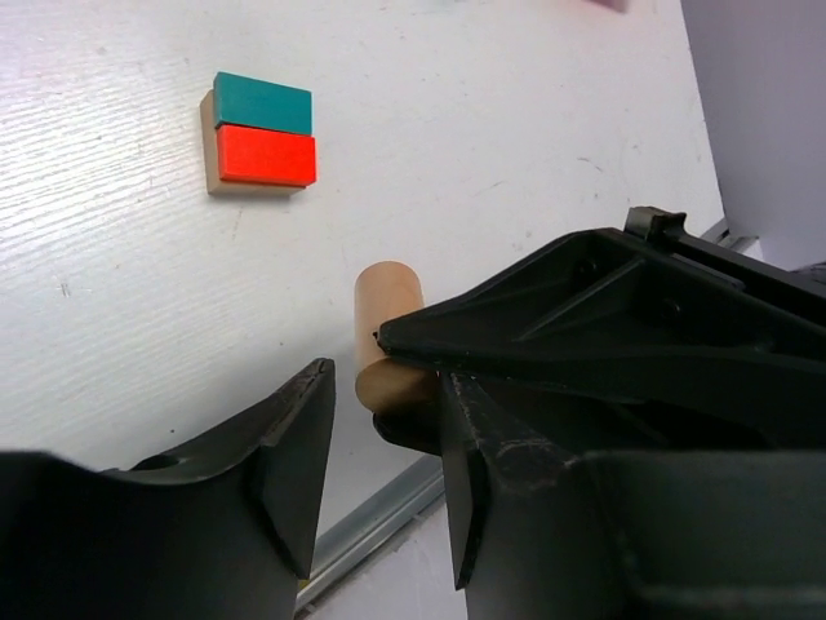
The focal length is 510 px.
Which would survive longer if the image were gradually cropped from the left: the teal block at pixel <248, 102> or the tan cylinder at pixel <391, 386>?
the tan cylinder
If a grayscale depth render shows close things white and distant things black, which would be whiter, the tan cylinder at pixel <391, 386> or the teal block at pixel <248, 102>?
the tan cylinder
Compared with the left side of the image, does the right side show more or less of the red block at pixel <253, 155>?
less
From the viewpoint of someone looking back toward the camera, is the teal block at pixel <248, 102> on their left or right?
right
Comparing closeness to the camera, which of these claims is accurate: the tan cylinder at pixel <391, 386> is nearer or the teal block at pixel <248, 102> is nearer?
the tan cylinder is nearer
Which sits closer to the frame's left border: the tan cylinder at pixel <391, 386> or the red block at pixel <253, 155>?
the red block
